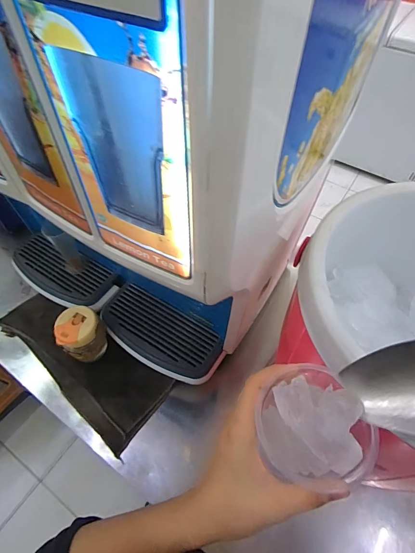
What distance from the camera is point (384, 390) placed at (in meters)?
0.24

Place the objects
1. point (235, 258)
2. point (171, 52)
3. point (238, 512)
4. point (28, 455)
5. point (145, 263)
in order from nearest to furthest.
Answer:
point (171, 52), point (238, 512), point (235, 258), point (145, 263), point (28, 455)

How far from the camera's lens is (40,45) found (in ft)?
0.63

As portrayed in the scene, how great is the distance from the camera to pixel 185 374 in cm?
58.8

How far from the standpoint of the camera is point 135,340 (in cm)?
62.6

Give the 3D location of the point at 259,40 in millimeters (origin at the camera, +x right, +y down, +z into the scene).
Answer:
(24, -107, 144)

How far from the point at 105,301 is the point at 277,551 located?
1.747 ft

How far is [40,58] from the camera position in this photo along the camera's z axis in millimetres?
199

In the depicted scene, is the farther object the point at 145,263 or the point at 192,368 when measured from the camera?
the point at 192,368

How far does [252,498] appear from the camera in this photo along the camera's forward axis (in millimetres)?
224

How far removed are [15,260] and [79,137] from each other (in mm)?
604

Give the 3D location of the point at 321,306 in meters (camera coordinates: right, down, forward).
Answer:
(0.111, 0.029, 0.309)

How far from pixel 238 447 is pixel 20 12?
311 millimetres

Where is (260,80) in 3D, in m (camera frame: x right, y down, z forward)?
(0.027, -0.099, 0.161)

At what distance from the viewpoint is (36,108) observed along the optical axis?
0.24 meters

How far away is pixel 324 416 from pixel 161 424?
1.520 feet

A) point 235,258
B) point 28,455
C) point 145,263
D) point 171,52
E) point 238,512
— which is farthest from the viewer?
point 28,455

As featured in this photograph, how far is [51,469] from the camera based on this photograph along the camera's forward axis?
4.375 feet

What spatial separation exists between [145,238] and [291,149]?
150 mm

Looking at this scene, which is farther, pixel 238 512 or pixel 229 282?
pixel 229 282

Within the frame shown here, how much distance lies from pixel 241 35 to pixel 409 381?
0.24 metres

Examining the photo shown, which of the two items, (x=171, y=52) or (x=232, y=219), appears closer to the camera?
(x=171, y=52)

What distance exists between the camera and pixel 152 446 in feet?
1.95
